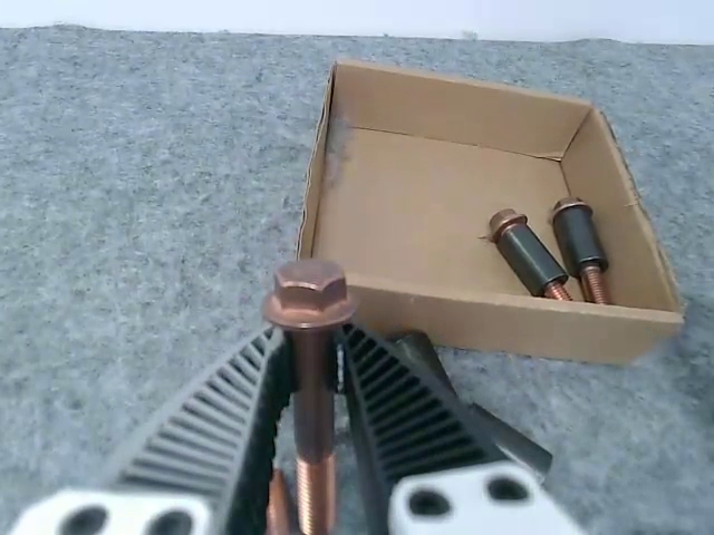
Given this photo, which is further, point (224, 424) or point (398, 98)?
point (398, 98)

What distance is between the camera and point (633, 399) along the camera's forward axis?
0.233 m

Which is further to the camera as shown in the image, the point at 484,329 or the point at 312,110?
the point at 312,110

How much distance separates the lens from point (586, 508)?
0.666 ft

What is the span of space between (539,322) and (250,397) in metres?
0.155

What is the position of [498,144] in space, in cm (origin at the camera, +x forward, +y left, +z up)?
(34.0, -10.0, 8.1)

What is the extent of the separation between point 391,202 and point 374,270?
0.175ft

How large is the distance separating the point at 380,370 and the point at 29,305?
186 millimetres

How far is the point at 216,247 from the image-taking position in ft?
0.827

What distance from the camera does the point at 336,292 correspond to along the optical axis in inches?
4.68

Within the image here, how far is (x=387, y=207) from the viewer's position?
0.299 m

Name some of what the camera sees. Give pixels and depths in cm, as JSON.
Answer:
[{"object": "bolt", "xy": [308, 308], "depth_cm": 11.7}, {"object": "cardboard box", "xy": [504, 326], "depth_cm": 22.0}]

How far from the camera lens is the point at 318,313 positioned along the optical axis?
0.117 m

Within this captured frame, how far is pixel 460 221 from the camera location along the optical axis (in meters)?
0.301

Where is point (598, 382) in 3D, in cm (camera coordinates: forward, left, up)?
(23.6, -11.6, -5.4)

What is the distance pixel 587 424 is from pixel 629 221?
0.359 feet

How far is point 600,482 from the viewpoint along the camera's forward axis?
0.210 metres
